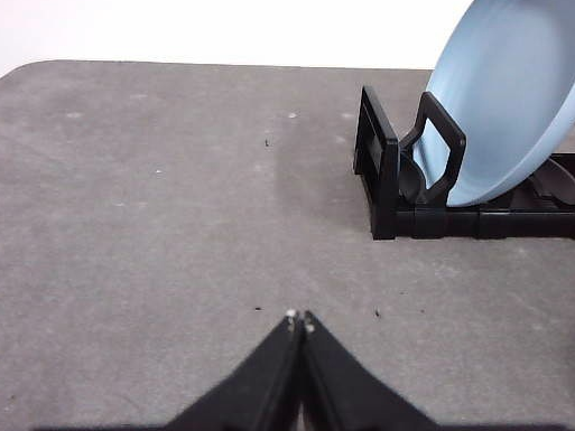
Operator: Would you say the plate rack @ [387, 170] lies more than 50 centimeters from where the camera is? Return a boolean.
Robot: False
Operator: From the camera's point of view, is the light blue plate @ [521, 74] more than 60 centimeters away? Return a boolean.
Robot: False
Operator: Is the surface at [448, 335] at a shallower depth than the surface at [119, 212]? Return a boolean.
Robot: True
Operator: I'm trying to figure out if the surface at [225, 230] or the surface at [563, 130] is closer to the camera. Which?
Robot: The surface at [563, 130]
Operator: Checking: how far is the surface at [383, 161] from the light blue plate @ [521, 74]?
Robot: Approx. 12.8 centimeters
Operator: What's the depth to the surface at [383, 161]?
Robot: Approx. 34.7 centimeters
